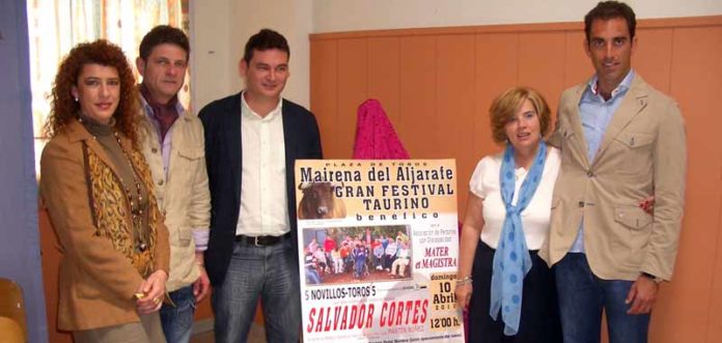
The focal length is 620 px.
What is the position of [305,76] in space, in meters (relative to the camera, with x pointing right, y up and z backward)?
(-0.31, 0.53, -3.44)

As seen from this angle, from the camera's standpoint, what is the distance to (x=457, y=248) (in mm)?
2354

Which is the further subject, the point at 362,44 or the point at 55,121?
the point at 362,44

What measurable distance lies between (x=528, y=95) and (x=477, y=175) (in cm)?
33

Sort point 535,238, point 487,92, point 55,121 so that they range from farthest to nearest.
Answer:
1. point 487,92
2. point 535,238
3. point 55,121

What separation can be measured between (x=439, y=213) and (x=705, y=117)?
117 cm

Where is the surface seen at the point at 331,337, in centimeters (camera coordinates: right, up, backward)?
(-11, -59, -223)

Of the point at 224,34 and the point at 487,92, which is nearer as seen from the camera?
the point at 487,92

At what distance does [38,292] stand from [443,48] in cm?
202

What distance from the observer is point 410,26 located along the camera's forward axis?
3.14 m

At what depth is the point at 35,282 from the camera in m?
2.16

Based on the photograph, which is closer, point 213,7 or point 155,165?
point 155,165

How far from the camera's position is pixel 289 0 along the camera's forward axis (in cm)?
336

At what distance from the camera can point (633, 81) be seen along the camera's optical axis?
6.51 ft

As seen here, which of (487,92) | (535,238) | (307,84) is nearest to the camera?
(535,238)

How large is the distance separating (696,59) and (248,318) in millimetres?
2040

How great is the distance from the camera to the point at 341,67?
10.9 feet

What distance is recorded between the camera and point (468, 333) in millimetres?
2424

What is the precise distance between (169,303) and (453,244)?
104 cm

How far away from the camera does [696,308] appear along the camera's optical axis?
259 cm

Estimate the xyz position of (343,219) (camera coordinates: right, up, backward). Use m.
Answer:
(-0.06, -0.17, -2.26)

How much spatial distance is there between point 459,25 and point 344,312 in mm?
1520

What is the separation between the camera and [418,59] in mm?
3104
